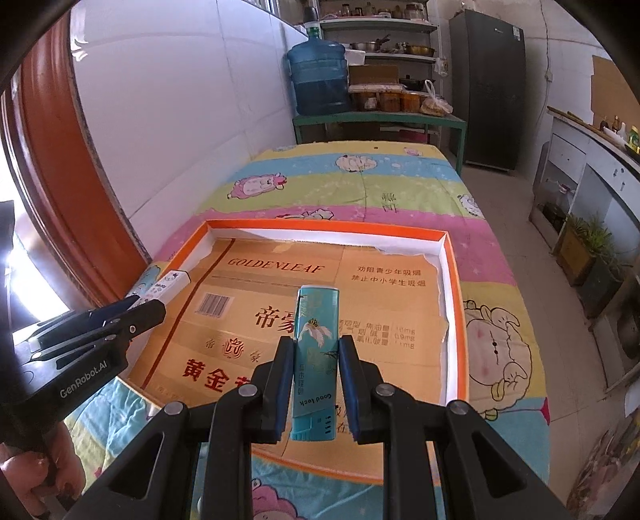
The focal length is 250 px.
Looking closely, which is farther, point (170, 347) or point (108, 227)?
point (108, 227)

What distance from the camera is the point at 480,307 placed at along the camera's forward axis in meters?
0.198

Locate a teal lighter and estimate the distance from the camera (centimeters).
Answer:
[316,352], 11.4 centimeters

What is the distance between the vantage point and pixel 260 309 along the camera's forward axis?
225 millimetres

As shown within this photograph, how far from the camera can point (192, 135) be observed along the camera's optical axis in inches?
14.93

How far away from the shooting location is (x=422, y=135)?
56.36 inches

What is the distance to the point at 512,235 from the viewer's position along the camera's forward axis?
40.34 inches

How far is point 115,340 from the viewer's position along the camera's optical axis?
0.092 metres

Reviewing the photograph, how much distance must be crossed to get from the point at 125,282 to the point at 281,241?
24.6 centimetres

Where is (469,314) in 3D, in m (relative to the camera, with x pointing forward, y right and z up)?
(0.196, 0.141, -0.032)

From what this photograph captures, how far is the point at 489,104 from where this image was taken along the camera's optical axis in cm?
121.3

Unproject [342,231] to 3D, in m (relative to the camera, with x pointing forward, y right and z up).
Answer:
(0.264, 0.027, 0.052)

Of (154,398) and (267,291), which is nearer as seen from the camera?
(154,398)

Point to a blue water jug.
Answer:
(320,80)

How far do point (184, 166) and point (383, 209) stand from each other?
364 mm

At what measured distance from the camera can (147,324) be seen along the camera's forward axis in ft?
0.454

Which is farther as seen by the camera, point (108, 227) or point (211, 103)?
point (211, 103)

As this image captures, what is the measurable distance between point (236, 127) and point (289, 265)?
0.501 m

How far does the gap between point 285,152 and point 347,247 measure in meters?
0.448

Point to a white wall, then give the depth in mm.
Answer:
[180,120], 336 mm
